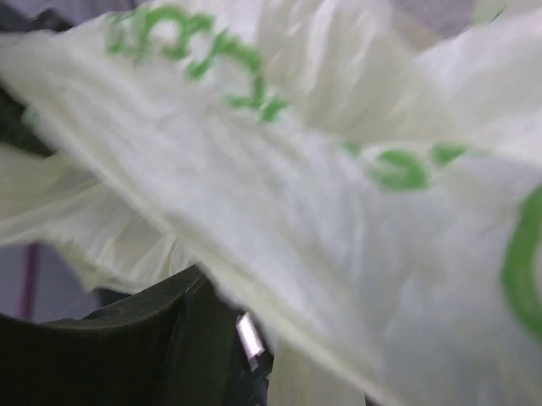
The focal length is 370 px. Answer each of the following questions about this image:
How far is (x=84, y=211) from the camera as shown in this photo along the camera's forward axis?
0.579 feet

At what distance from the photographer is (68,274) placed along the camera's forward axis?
0.351 metres

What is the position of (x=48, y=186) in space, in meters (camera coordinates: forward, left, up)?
(0.174, 0.098, 0.007)

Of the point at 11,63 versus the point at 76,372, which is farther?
the point at 11,63

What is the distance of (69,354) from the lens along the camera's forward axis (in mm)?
48

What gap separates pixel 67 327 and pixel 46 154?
14.8cm

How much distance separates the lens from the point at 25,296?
0.364m

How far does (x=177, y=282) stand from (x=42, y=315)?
1.036 ft

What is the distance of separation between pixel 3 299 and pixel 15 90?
30.6 cm

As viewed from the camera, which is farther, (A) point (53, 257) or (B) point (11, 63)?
(A) point (53, 257)

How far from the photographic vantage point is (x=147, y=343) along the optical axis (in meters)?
0.062

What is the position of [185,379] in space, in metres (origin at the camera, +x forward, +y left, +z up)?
(0.080, 0.018, -0.038)

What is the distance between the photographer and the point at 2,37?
14.4 centimetres

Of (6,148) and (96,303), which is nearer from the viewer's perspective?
(6,148)

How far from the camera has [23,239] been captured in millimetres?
167

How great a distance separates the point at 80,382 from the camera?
0.051m
